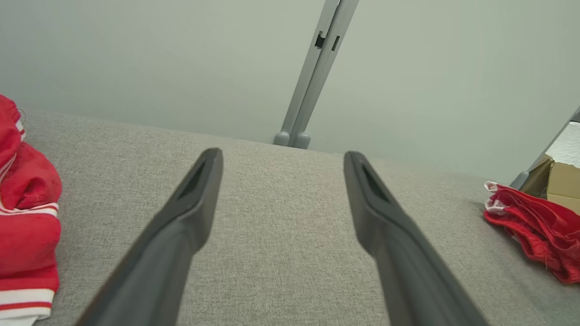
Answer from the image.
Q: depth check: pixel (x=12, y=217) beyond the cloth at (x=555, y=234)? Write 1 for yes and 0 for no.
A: 0
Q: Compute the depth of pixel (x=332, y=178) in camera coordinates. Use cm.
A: 38.4 cm
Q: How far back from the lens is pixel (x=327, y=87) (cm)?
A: 69.8 cm
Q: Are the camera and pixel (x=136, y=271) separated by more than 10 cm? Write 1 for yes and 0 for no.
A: 0
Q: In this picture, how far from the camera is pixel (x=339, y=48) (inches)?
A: 25.5 in
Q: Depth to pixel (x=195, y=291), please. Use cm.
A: 20.6 cm
